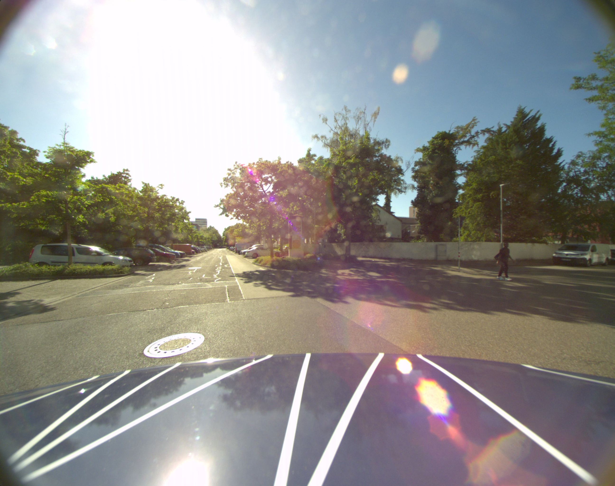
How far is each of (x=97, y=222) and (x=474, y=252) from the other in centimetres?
4549

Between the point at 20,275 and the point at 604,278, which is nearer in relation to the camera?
the point at 20,275

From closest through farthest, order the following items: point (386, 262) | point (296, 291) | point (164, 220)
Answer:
point (296, 291) < point (386, 262) < point (164, 220)

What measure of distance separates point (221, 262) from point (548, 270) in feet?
83.6

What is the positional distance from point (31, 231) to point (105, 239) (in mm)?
12224

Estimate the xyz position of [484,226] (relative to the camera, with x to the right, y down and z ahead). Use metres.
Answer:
(20.54, -2.19, 25.22)

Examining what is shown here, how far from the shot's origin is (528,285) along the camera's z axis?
30.4 feet

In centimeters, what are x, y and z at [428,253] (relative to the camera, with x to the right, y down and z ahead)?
(1075, 73, 1933)

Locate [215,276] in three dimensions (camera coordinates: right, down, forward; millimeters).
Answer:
(-4948, 1645, 11458)

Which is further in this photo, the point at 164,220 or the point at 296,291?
the point at 164,220

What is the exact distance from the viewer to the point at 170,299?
21.6 feet

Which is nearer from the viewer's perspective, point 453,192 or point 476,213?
point 453,192

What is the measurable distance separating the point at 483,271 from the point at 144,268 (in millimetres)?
23454

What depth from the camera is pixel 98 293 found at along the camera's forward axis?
25.1ft

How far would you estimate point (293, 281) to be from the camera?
991 centimetres

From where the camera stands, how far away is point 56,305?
6231 mm

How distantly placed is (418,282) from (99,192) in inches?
645

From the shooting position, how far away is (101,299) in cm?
681

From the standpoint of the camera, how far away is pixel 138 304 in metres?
6.08

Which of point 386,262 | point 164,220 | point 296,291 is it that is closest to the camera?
point 296,291

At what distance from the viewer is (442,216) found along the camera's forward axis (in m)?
19.4

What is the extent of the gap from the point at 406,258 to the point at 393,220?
63.7 feet

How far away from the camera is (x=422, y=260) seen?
19.4 metres
